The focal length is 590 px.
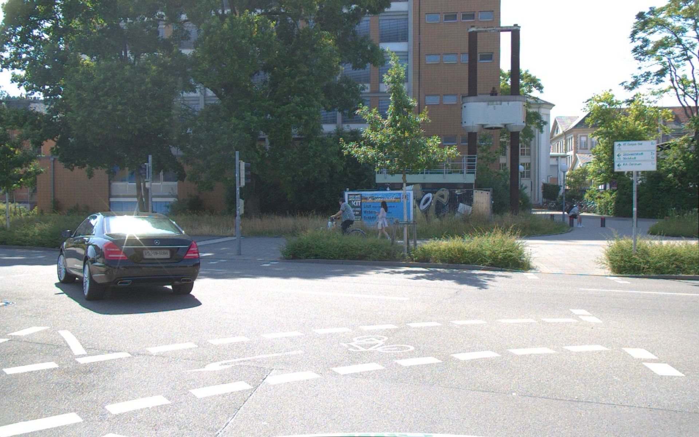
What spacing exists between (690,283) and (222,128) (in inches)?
839

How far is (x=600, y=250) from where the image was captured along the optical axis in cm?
1957

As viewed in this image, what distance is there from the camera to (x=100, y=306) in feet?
31.5

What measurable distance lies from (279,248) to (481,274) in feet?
30.8

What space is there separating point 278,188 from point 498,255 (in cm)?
2900

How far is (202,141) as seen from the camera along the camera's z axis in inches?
1126

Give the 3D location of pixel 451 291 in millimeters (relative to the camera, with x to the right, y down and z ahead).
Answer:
(1945, 1480, 11862)

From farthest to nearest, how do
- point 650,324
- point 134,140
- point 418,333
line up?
point 134,140 → point 650,324 → point 418,333

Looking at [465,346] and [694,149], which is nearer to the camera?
[465,346]

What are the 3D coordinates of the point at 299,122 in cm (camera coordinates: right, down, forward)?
(-278, -436, 2926)

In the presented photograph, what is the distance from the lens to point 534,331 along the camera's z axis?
7835 mm

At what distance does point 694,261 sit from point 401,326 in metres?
10.7

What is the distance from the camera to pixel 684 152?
143ft

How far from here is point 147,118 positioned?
27382 millimetres

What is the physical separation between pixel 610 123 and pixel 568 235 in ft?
93.7

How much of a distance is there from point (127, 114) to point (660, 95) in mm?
40158

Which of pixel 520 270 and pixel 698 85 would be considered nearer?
pixel 520 270

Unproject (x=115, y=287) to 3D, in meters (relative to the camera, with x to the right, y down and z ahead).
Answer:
(-4.06, 1.17, 9.95)

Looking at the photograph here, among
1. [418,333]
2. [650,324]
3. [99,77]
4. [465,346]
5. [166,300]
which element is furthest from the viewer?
[99,77]

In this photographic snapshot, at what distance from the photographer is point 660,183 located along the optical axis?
44.0 meters

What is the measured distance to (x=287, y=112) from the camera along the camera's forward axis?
29.6 metres

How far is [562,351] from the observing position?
665 cm

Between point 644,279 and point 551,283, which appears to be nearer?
point 551,283
